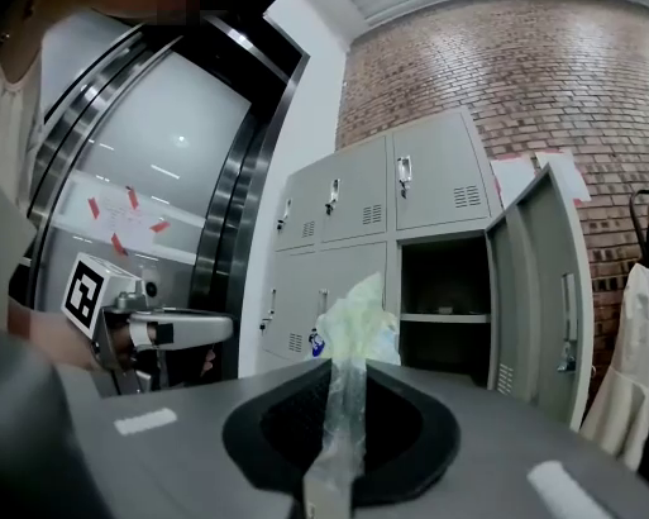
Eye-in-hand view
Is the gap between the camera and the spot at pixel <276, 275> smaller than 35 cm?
no
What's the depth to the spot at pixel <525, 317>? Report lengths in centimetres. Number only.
20.9
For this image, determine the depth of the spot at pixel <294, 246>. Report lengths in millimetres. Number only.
827
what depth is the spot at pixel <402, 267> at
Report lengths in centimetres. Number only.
54.1
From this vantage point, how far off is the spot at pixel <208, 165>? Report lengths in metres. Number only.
0.938
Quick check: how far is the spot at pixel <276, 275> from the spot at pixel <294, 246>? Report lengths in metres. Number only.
0.158
